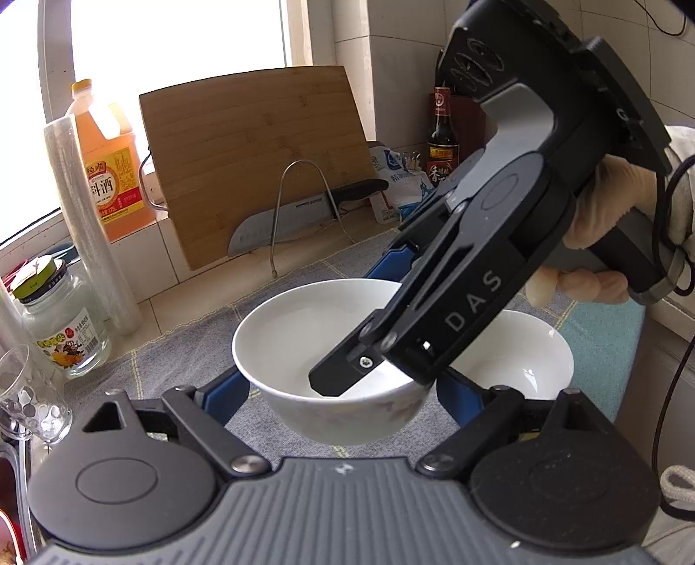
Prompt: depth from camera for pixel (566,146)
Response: approximately 3.5 inches

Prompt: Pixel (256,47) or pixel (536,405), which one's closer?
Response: pixel (536,405)

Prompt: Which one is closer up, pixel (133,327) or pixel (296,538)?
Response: pixel (296,538)

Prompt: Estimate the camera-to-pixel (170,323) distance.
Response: approximately 15.5 inches

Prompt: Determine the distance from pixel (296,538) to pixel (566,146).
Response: approximately 5.3 inches

